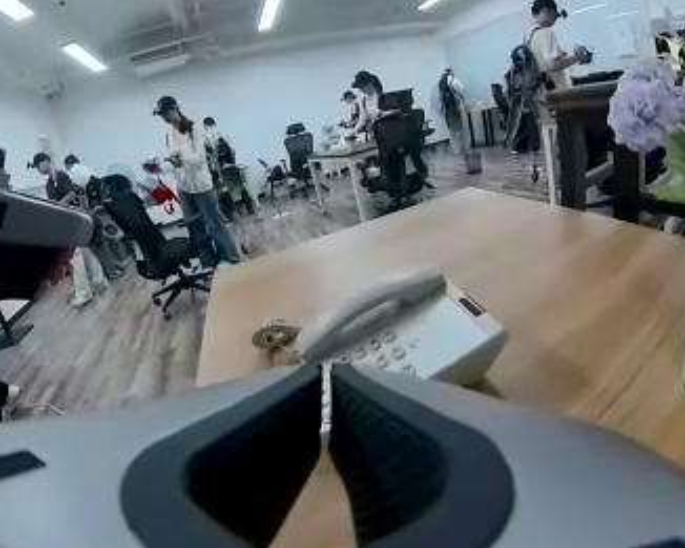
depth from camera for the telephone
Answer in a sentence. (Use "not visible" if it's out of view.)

The telephone appears at a camera distance of 1.2ft.

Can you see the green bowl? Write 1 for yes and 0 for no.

0

